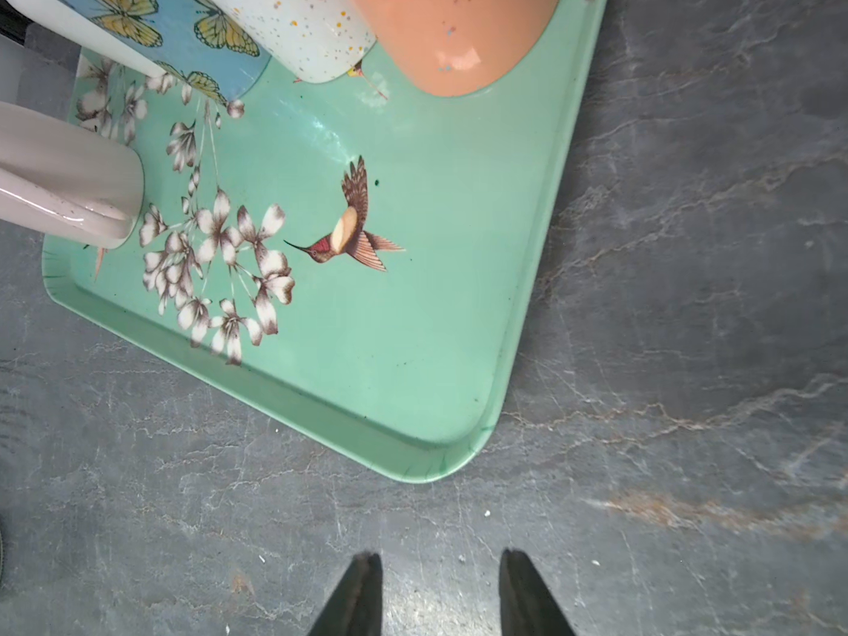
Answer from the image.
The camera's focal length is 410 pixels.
Query: Which of the mug at [18, 164] and the green tray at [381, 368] is closer to the fingertips?
Result: green tray
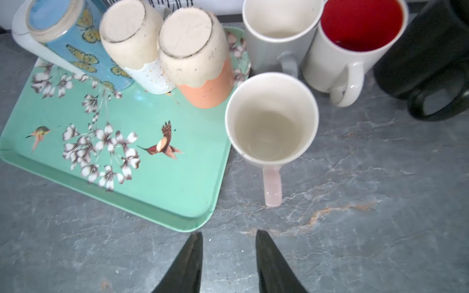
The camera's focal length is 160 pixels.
Query: Which of the blue butterfly mug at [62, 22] and the green flowered tray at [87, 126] is closer to the fingertips?
Result: blue butterfly mug
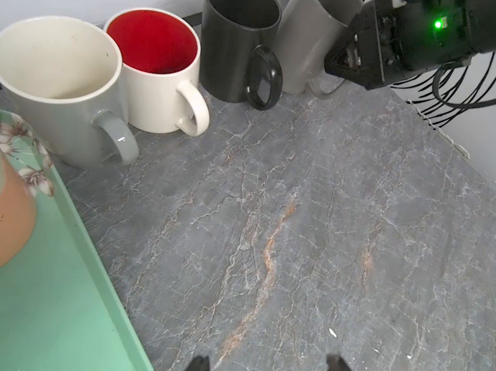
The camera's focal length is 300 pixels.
Query: Which of the mint green tray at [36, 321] and the white mug at [156, 39] is closer to the fingertips?
Result: mint green tray
